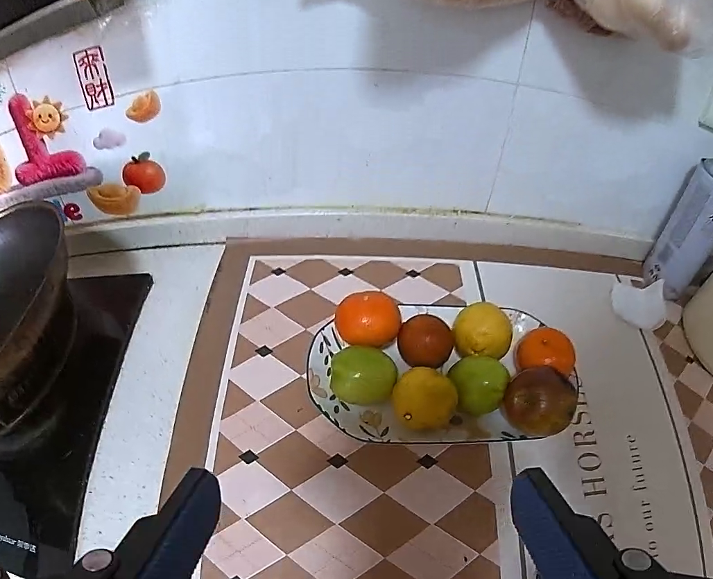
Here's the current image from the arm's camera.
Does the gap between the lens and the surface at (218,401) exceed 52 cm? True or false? false
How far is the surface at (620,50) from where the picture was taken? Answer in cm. Close to 35.5 cm.
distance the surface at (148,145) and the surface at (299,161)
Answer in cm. I get 19.4 cm.
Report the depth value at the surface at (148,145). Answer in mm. That's 467 mm.
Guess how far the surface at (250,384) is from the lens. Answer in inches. Depth: 16.7 in.
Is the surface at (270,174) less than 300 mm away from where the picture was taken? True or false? false
